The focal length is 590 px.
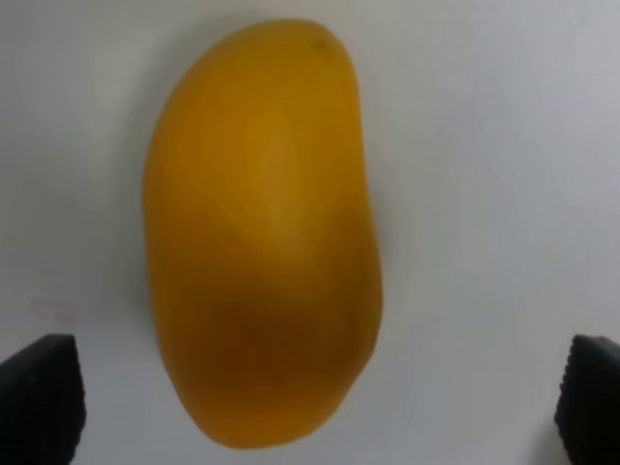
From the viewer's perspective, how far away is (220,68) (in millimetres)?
137

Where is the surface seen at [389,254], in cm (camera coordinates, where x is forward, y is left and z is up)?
(19.3, -2.5, -0.7)

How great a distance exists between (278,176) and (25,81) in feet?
0.311

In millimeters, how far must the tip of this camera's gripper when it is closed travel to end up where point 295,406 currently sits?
34

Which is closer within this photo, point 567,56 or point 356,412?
point 567,56

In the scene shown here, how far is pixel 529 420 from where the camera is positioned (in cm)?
21.3

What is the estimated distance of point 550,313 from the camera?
19.8 centimetres

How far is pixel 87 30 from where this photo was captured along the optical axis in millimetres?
172

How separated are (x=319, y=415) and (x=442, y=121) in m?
0.092

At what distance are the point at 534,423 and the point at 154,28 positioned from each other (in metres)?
0.183

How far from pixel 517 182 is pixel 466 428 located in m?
0.092

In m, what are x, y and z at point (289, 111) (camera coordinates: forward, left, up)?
(0.133, 0.005, 0.027)

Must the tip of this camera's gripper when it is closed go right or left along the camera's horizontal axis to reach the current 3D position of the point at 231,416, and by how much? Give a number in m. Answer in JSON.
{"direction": "left", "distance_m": 0.023}

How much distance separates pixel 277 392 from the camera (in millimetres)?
147

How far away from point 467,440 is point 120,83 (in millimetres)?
169

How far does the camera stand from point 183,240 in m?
0.141

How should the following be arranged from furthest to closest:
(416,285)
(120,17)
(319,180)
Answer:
(416,285) > (120,17) > (319,180)

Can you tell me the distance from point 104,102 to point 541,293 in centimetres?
15.1

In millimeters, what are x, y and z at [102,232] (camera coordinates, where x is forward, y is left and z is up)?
(192, 68, 0)

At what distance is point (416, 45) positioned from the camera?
0.562ft

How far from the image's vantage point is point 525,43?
170 millimetres

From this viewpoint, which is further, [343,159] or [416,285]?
[416,285]

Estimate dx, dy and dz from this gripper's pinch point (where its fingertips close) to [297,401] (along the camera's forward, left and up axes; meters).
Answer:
(0.030, 0.006, -0.013)

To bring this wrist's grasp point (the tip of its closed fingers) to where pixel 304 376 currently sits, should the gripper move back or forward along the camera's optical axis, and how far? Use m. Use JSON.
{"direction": "forward", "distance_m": 0.027}

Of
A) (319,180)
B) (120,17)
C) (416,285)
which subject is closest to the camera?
(319,180)

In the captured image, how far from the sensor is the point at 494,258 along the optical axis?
0.631ft

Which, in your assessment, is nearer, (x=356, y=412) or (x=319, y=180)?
(x=319, y=180)
